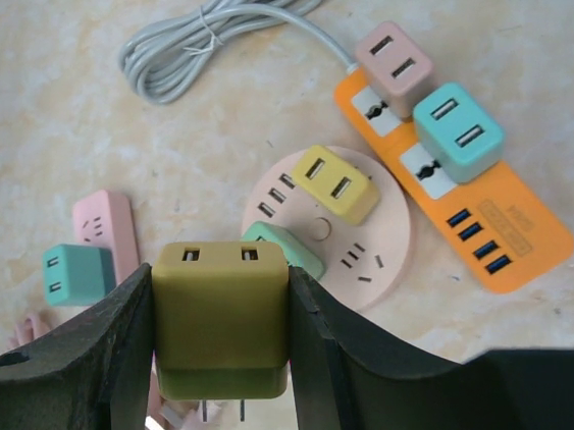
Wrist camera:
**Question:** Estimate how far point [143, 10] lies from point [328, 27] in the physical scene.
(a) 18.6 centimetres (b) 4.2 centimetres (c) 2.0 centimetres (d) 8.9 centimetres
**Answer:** (a)

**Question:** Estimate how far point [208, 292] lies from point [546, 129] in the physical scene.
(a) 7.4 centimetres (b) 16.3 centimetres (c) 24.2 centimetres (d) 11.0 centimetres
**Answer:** (c)

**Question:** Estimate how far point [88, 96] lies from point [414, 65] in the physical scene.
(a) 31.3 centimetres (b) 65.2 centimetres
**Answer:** (a)

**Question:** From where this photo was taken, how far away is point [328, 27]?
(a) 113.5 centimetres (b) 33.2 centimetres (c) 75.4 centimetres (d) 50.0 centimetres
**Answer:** (b)

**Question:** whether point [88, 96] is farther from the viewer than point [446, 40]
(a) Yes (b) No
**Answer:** (a)

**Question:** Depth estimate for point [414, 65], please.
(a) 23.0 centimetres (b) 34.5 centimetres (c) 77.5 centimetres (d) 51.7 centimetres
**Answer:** (a)

